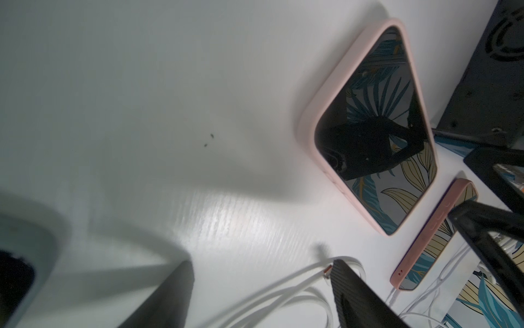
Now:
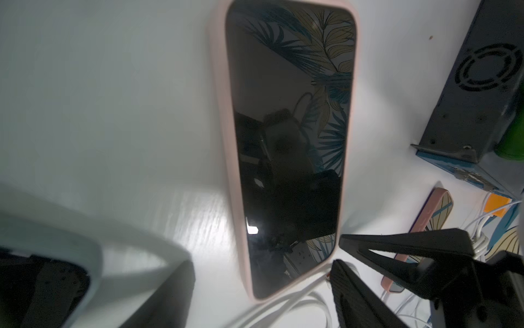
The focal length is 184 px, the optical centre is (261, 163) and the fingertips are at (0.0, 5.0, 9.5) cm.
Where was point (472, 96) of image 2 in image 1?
[505, 68]
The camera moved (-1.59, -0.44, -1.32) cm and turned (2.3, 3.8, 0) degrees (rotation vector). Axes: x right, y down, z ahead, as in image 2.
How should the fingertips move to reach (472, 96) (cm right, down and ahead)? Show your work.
Same point in image 1: (505, 68)
Lens distortion: small, but non-square pixels can throw off triangulation
Depth ≈ 16.0 cm
Right of the camera ≈ 18.4 cm
Down from the camera ≈ -5.5 cm
From the fingertips = (right, down, depth) - fingertips = (18.4, -5.5, 16.0) - (0.0, 5.0, 9.5) = (18.4, -10.5, 6.5) cm
Between the fingers? no
